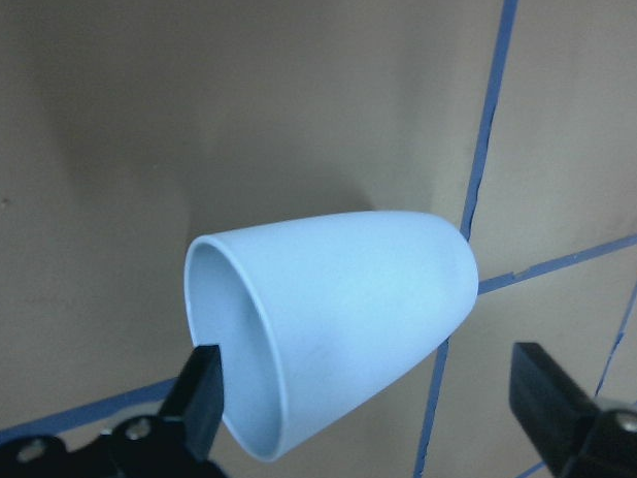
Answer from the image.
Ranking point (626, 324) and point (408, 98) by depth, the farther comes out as point (626, 324).
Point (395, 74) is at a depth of 20.5 cm.
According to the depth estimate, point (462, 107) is 23.6 cm from the camera.
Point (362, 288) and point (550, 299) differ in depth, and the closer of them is point (362, 288).
